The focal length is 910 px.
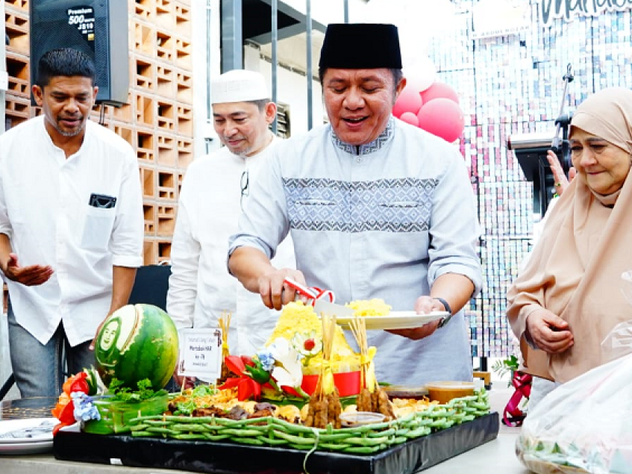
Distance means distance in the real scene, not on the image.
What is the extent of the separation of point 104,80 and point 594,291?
348 centimetres

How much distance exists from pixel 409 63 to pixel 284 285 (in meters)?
5.36

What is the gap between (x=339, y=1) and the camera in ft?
37.5

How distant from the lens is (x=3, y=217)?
11.0 ft

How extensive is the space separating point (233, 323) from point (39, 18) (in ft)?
8.15

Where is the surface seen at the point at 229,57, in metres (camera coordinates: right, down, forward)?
(-0.74, -1.54, 7.80)

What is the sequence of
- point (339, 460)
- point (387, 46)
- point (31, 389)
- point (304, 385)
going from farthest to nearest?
point (31, 389) > point (387, 46) > point (304, 385) > point (339, 460)

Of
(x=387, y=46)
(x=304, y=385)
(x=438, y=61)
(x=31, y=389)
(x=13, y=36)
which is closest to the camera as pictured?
(x=304, y=385)

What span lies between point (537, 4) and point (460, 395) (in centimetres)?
512

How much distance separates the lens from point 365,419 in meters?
1.40

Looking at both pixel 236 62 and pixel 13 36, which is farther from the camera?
pixel 236 62

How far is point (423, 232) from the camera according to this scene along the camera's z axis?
7.63 ft

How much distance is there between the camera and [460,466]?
1.47 m

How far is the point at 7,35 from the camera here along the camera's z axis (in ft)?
18.8

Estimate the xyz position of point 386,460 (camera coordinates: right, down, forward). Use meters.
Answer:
(0.10, 0.32, 1.30)

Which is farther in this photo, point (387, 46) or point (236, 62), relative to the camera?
point (236, 62)

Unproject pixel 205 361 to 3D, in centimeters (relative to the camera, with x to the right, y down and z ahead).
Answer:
(-20, 23, 168)

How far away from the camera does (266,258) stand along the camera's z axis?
2284mm

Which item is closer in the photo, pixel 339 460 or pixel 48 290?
pixel 339 460

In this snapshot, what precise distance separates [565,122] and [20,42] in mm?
3432

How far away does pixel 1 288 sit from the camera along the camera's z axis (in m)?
5.49

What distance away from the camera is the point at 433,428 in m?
1.51

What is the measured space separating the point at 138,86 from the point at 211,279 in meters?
3.88
